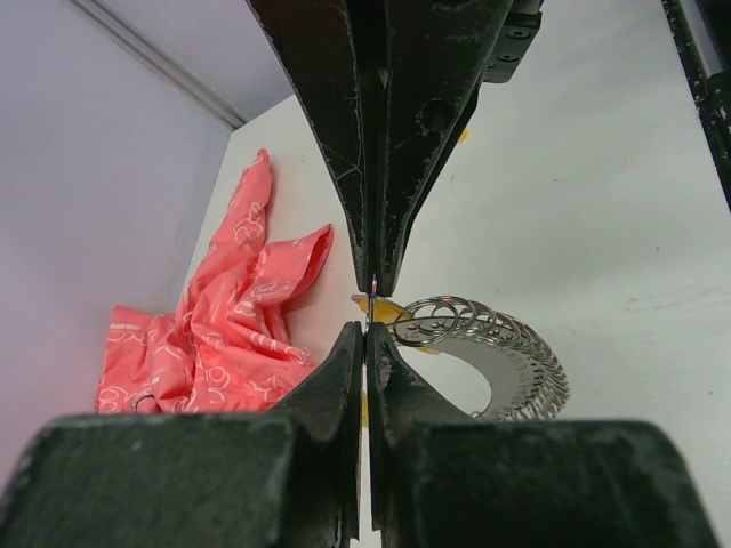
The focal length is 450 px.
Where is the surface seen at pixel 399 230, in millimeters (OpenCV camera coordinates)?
(8, -13, 133)

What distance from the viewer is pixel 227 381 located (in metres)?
0.450

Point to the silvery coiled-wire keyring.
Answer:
(486, 344)

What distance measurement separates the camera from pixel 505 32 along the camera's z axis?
0.376 feet

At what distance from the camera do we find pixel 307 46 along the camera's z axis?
88 millimetres

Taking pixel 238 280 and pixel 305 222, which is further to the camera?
pixel 305 222

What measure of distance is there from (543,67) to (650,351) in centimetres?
30.3

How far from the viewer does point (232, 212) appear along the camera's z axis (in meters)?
0.612

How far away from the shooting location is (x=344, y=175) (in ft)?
0.397

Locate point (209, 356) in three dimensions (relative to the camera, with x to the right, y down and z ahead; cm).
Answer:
(-17.4, 8.9, 47.4)

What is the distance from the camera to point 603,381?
0.292m

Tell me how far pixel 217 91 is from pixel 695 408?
2.927ft

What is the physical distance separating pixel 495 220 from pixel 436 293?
0.084 metres

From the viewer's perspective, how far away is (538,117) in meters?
0.421

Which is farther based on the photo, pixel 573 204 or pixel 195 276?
pixel 195 276

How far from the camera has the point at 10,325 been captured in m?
0.554

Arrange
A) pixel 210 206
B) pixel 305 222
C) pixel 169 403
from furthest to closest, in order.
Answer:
pixel 210 206 → pixel 305 222 → pixel 169 403

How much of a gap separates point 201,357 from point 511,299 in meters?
0.323
